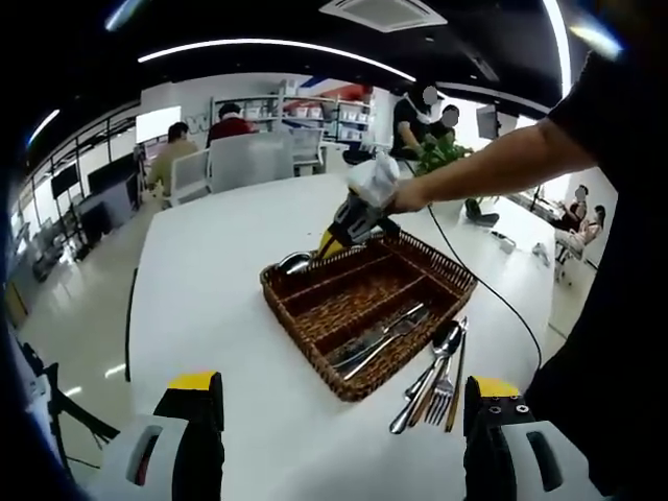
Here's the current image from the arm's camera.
Find the distance between the brown wicker cutlery tray at [303, 339] and the camera. Tell me briefly. Maybe 26.7 centimeters.
What's the range from the camera to the fork at [443, 386]? Tell me briefly. Somewhere near 26.4 centimeters.
What's the camera depth reading for the potted plant at [438, 157]? Tell me briefly. 67.2 centimeters from the camera.
Need to know the nearer one: pixel [251, 380] or pixel [474, 102]. Tell me briefly. It's pixel [251, 380].
I'd like to know the distance between pixel [251, 380] and the potted plant at [438, 157]. Tell me briefly. About 84.0 centimeters apart.
Length of the straight line joining the fork at [443, 386] and pixel [482, 244]? Tell me briefly. Best guess: 55.8 centimeters.
Please tell me the depth of pixel [221, 248] as seen from the camera. Tell me briefly. Estimated at 48.7 centimeters.
